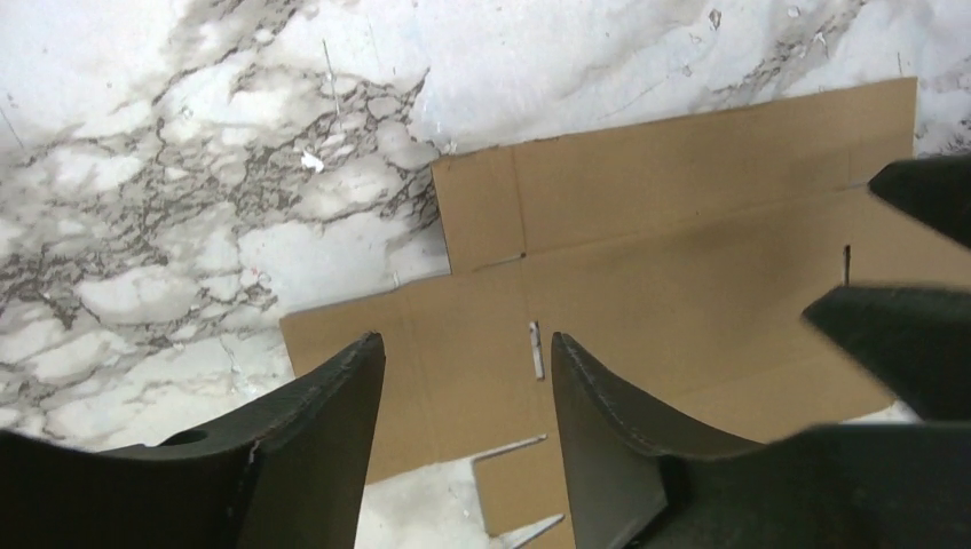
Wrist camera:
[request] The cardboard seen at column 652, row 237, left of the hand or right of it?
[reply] Right
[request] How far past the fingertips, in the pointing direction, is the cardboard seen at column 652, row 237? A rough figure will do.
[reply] 8 centimeters
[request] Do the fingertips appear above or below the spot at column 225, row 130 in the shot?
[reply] Below
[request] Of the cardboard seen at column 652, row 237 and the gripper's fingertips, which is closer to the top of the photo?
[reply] The cardboard seen at column 652, row 237
